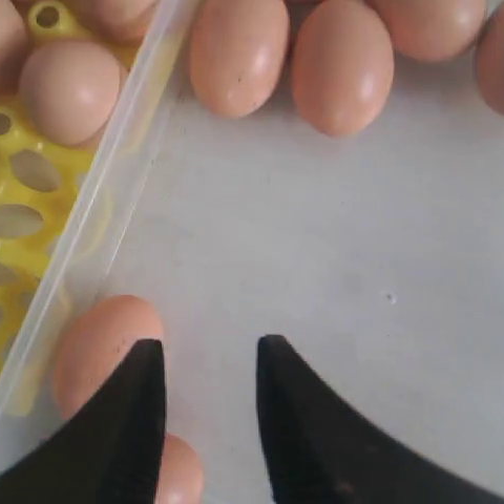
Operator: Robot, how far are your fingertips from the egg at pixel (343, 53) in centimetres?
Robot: 15.0cm
